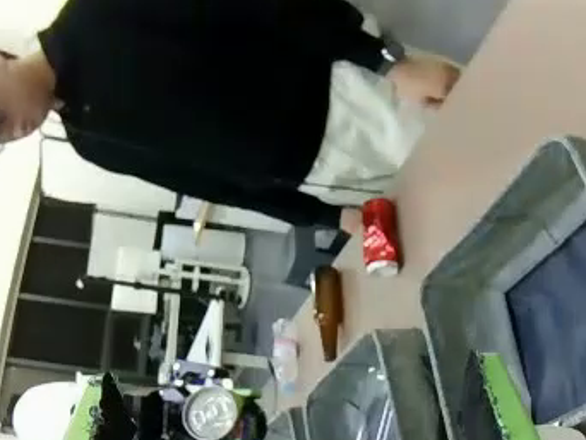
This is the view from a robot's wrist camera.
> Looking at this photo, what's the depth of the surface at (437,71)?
104 cm
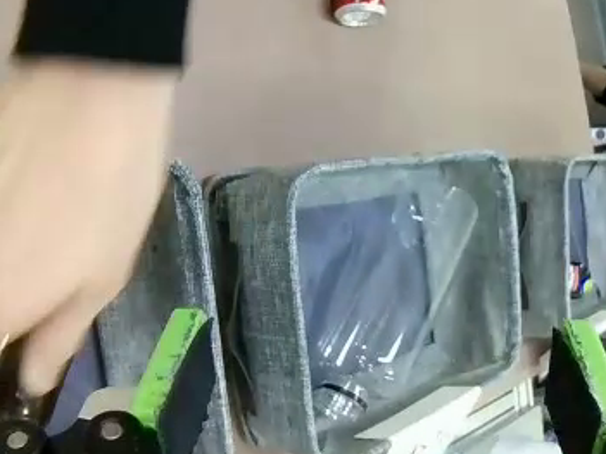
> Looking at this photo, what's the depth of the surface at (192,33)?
49 cm
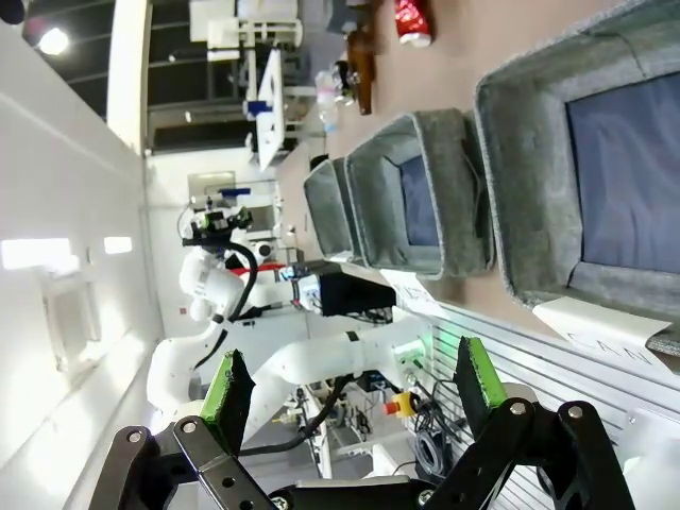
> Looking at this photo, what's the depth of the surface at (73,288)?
258 cm
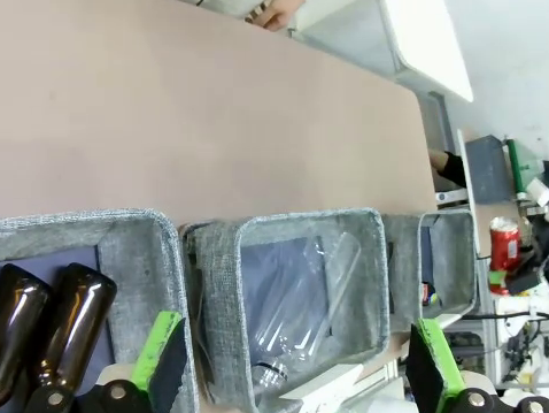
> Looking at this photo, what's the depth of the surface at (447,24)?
142 cm
